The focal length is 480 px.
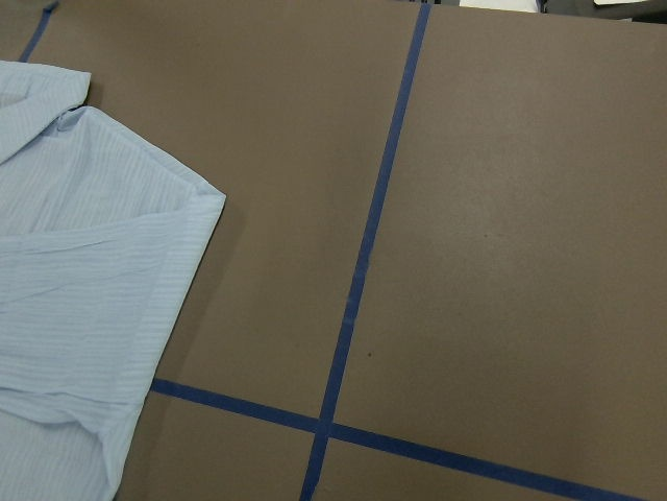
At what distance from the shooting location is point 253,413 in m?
0.349

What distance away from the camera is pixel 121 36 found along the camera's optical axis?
1.640 ft

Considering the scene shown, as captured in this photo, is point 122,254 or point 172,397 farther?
point 122,254

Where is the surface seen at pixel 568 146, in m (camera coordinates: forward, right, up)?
(0.400, 0.194, 0.085)

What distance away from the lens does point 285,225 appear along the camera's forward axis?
402mm

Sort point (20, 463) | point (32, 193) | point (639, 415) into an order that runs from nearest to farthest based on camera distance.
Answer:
point (639, 415), point (20, 463), point (32, 193)

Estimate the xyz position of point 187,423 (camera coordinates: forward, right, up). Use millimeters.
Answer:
(351, -108, -127)

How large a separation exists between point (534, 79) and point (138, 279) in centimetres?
38.1

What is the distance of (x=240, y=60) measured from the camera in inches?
18.57

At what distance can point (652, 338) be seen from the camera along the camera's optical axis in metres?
0.338

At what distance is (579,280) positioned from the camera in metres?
0.358

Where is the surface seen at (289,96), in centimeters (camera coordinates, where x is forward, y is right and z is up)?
(45.0, -4.3, 14.2)

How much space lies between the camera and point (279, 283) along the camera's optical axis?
383 mm

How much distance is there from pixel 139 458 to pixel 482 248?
11.72 inches

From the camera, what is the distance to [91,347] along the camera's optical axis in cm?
37.4

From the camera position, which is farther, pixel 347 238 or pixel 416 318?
pixel 347 238

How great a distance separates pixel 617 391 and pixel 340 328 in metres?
0.196

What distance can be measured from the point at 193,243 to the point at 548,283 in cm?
28.3

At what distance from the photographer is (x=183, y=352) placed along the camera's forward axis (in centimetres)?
37.1

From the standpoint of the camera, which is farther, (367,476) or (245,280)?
(245,280)

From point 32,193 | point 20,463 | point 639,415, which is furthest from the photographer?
point 32,193

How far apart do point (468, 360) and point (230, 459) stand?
182 mm

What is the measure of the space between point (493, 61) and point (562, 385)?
0.938 ft
